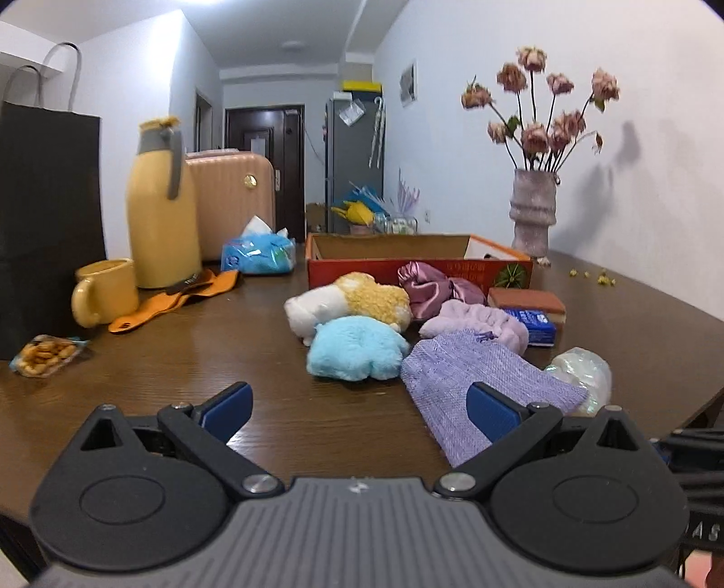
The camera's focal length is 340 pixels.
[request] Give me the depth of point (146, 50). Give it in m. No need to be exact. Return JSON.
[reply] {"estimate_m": 1.93}
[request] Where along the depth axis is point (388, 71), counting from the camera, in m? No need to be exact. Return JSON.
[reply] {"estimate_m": 2.70}
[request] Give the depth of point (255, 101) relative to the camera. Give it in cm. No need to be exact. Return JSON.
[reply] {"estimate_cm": 418}
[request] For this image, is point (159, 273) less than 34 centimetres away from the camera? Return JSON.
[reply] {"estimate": false}
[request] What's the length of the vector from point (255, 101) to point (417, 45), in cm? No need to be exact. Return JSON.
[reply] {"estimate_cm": 315}
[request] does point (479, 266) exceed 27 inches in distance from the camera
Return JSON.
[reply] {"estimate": false}
